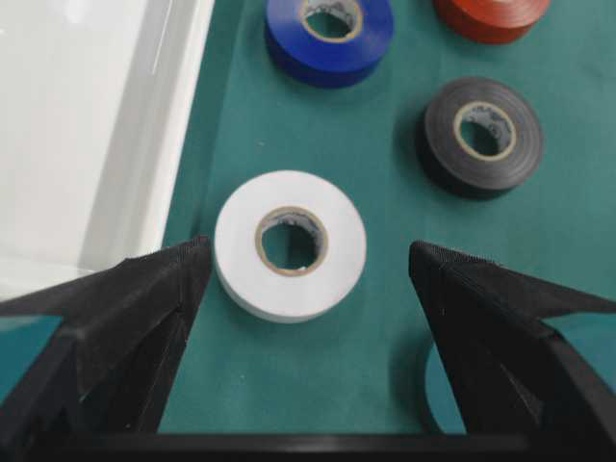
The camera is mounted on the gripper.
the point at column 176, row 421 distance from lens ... 28.1 centimeters.
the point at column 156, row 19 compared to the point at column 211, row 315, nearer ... The point at column 211, row 315.
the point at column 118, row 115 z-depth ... 32.4 centimeters.
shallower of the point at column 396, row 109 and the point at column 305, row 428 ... The point at column 305, row 428.
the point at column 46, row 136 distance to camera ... 31.3 centimeters.
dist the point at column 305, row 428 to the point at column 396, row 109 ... 18.5 centimeters.
